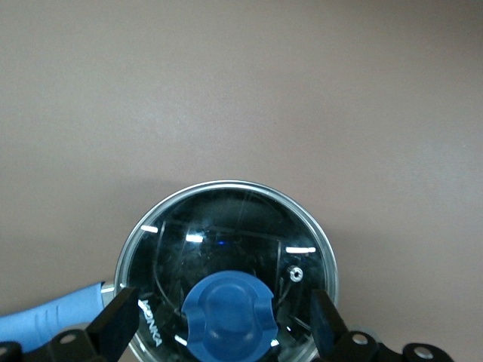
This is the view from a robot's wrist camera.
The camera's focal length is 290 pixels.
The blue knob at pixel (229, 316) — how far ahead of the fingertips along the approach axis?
roughly 0.012 meters
